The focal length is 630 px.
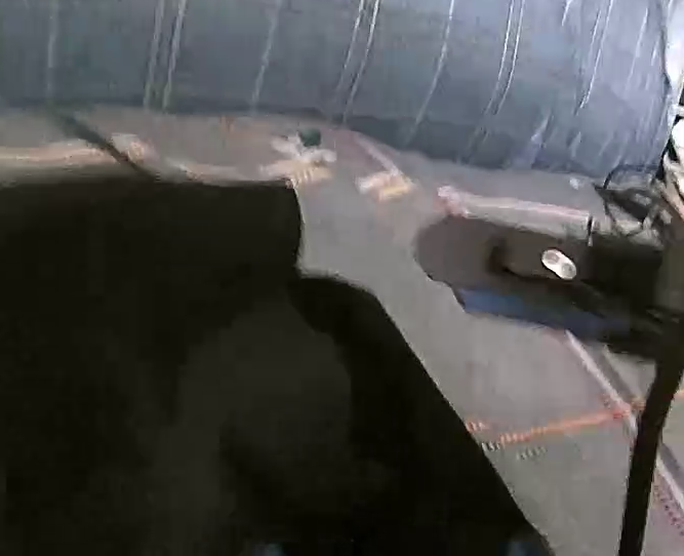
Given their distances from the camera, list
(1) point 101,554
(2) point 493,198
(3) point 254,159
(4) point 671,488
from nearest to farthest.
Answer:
(1) point 101,554 < (4) point 671,488 < (3) point 254,159 < (2) point 493,198

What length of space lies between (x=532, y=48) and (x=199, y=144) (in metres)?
0.369

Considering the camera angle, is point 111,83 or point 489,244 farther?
point 111,83

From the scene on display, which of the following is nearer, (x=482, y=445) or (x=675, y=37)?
(x=482, y=445)

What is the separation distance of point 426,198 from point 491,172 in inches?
6.60

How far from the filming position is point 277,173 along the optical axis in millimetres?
392

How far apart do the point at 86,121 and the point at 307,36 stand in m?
0.188

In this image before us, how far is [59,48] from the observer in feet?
1.269

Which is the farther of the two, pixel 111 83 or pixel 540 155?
pixel 540 155

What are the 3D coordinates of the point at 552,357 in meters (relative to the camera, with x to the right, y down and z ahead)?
(0.119, 0.043, 0.345)

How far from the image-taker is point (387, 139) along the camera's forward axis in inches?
22.44

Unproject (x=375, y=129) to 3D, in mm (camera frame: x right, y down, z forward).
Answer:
(29, -133, 558)

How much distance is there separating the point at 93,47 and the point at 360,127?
0.794 ft

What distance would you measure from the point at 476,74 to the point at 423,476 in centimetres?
44.3

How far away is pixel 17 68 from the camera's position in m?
0.378

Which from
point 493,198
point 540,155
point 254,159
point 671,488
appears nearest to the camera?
point 671,488

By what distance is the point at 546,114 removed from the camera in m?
0.643

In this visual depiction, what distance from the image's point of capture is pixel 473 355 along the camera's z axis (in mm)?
317

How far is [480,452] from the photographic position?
25.3 cm

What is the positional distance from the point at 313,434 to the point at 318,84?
357 mm

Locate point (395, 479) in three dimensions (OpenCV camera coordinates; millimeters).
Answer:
(19, 74, 225)

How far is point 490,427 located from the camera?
0.280 meters

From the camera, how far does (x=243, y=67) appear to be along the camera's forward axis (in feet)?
1.538
